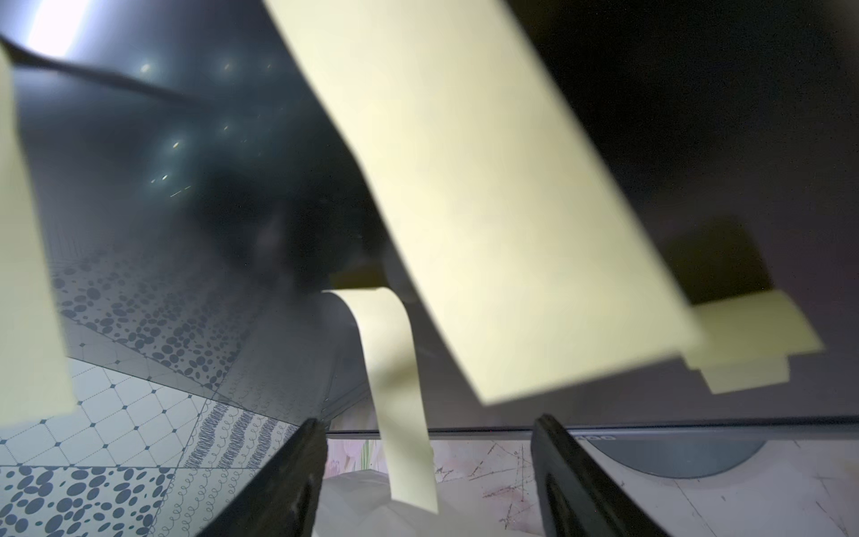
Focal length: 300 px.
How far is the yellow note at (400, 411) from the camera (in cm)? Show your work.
True size ≈ 6.9 cm
Endpoints: (363, 289), (432, 512)
Size in pixels = √((432 − 363)² + (512 − 289)²) = 233 px
Distance from the camera = focal length × true size / size in pixels = 300 × 6.9 / 233 = 8.9 cm
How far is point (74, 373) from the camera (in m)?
0.490
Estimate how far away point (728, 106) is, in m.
0.040
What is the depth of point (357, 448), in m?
0.614
